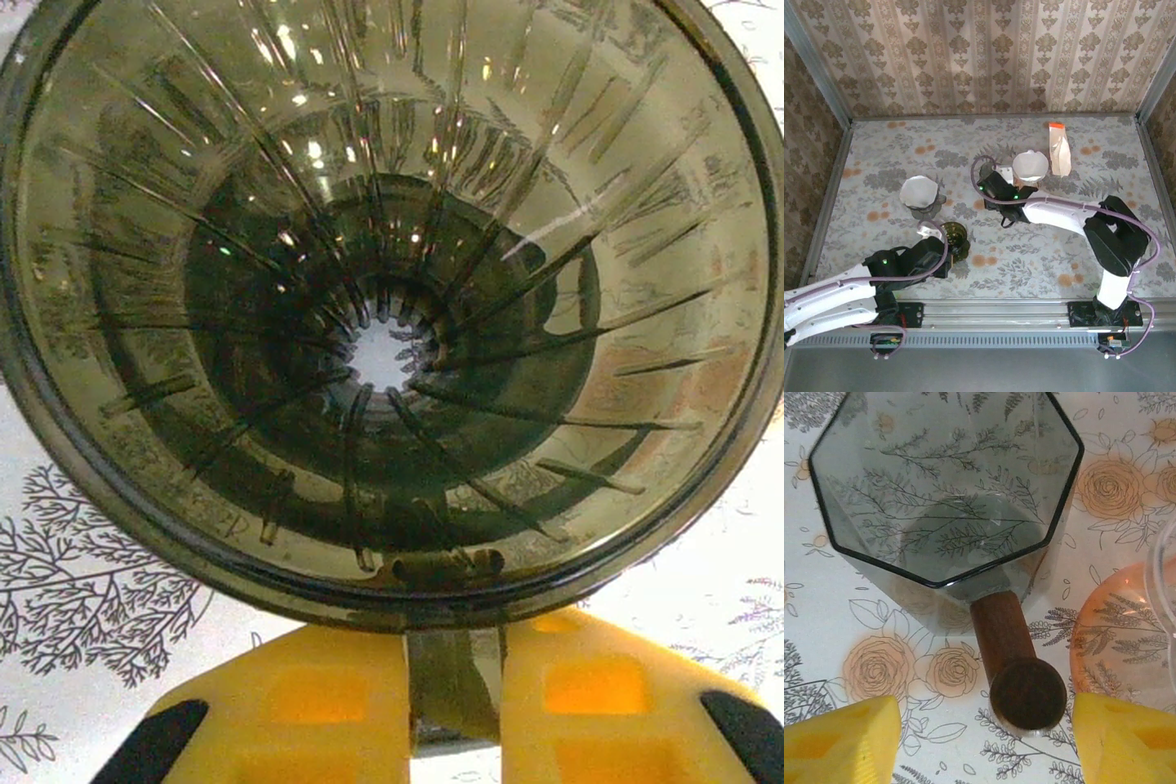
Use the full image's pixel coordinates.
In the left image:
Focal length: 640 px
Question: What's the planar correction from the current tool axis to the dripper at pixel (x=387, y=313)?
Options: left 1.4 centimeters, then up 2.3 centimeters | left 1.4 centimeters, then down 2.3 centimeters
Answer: left 1.4 centimeters, then up 2.3 centimeters

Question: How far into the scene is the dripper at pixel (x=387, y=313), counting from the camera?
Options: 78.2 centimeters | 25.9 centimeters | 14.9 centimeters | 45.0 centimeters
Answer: 14.9 centimeters

